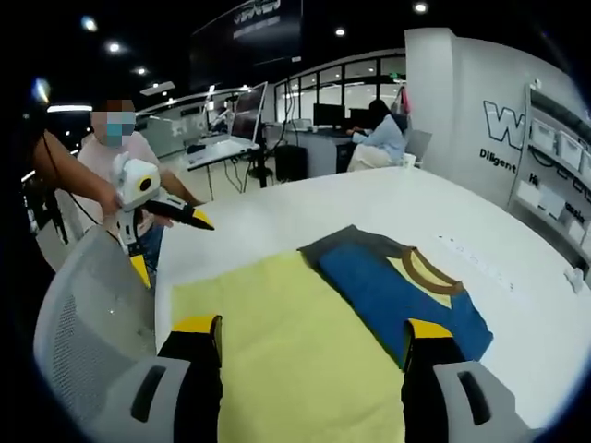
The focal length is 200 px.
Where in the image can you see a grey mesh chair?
(88,314)

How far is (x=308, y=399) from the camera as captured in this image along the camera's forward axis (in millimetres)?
148

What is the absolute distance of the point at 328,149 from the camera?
7.012 feet

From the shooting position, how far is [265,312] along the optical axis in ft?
0.811

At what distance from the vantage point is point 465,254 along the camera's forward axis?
331 millimetres

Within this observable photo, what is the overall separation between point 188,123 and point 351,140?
552.5cm

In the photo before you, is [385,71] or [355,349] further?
[385,71]

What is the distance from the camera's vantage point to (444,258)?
32.5cm

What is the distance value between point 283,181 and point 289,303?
2.683 metres

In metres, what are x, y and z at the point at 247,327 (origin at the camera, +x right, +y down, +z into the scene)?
(-0.077, 0.126, 0.225)

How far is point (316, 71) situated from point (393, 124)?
3.870m

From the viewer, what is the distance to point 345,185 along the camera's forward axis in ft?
2.097

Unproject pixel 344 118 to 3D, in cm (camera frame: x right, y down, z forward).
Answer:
(60.6, -176.2, 266.3)

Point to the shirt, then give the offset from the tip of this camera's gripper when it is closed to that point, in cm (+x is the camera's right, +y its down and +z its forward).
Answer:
(397, 286), offset (13.1, 3.2, 14.6)

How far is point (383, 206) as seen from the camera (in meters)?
0.515

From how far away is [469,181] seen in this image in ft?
5.715

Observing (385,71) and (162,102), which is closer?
(385,71)

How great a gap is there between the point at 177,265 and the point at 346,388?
0.352 metres

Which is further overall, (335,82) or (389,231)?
(335,82)
